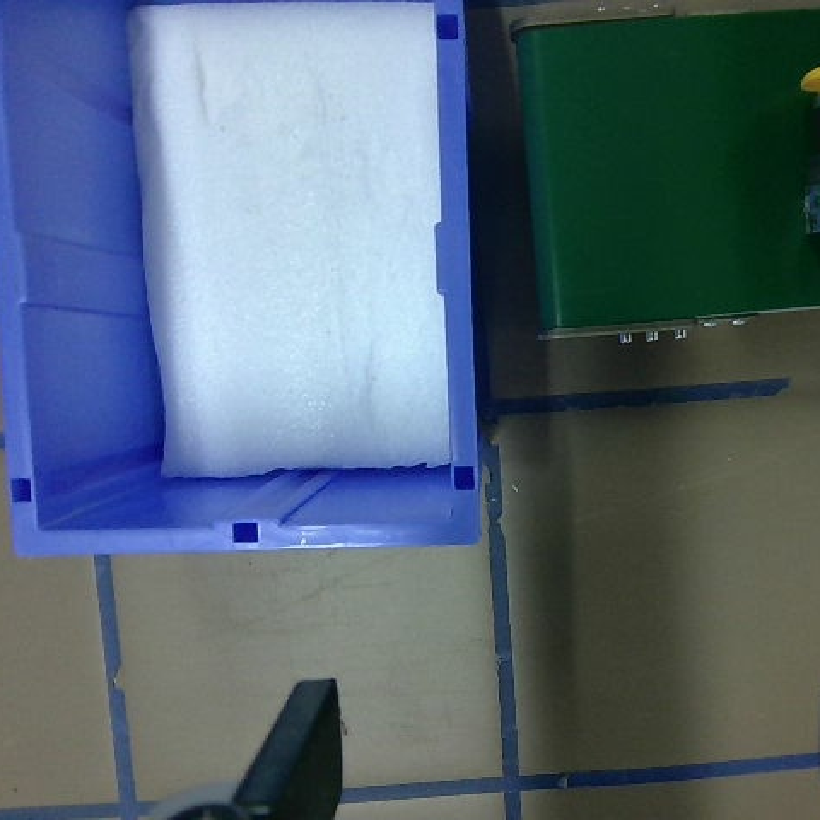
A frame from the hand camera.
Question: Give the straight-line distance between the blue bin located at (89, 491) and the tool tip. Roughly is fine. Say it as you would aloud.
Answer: Thirty-one centimetres

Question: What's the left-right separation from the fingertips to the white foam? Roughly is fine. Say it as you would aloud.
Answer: Fourteen centimetres to the left

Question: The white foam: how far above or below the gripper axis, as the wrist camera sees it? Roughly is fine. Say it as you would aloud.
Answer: Nineteen centimetres up

